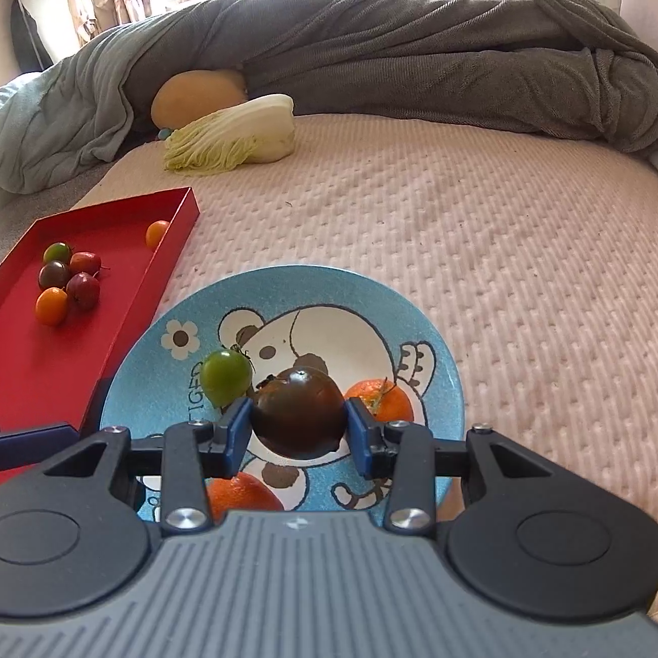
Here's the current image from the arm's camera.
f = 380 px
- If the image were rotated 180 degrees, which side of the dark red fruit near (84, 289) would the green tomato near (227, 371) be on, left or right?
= left
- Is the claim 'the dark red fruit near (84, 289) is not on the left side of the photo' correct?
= no
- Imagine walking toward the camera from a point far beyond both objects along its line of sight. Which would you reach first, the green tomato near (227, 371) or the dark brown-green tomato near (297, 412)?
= the green tomato
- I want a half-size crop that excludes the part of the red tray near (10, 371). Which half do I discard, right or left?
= left
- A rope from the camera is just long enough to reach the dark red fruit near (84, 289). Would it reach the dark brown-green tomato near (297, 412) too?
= yes
